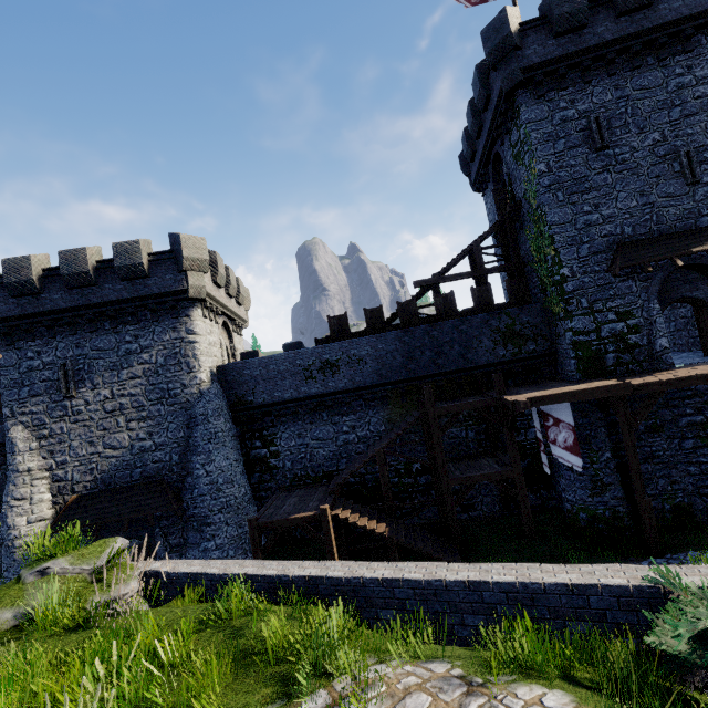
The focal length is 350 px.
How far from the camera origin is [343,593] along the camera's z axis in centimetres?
659

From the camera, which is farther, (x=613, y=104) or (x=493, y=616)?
(x=613, y=104)

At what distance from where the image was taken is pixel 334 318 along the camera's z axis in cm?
2009

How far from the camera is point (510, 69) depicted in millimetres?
16219

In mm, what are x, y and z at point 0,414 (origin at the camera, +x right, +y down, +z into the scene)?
(-19782, 3374, 19812)

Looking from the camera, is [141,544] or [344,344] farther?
[141,544]

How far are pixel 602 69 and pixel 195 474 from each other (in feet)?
87.1

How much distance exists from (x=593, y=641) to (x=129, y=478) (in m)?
19.3

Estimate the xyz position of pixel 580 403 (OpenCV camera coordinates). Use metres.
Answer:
(9.67, 2.10, 15.12)

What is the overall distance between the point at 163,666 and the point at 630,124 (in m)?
23.5

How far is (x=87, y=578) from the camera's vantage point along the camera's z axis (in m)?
7.60

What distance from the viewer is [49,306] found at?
17.3 m

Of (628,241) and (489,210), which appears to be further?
(489,210)

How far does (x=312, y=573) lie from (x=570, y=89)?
21586 mm

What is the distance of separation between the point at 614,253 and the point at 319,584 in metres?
17.3

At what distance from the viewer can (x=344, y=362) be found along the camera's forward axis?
1892 centimetres

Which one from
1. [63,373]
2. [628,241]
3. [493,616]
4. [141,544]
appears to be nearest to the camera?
[493,616]

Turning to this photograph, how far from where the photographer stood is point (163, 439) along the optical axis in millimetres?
17656

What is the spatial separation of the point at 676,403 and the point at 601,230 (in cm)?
792

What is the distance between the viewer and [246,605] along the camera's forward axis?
5910mm

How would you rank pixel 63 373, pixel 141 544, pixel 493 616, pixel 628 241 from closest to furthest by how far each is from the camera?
pixel 493 616 < pixel 628 241 < pixel 63 373 < pixel 141 544

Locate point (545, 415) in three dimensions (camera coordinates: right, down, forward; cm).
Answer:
(730, 234, 1347)

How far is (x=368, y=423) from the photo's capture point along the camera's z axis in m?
19.2
